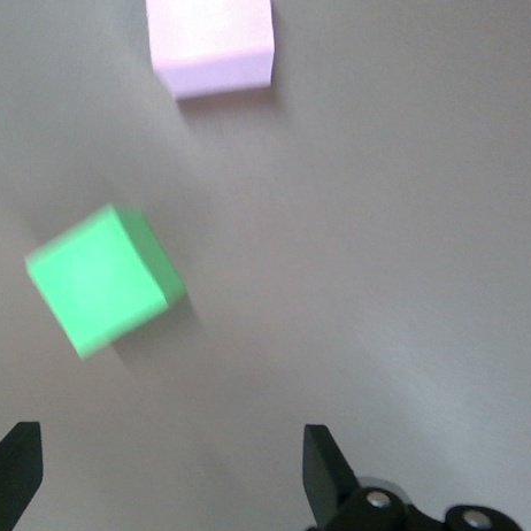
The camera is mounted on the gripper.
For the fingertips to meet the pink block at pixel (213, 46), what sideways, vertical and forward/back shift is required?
That's 1.7 centimeters to the right, 17.5 centimeters up and 7.5 centimeters forward.
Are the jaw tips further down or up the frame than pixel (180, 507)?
The jaw tips are further up in the frame.
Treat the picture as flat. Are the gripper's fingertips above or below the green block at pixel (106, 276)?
In the picture, the gripper's fingertips are below the green block at pixel (106, 276).
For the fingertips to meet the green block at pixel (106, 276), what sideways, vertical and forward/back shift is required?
That's 4.2 centimeters to the left, 5.7 centimeters up and 8.7 centimeters forward.
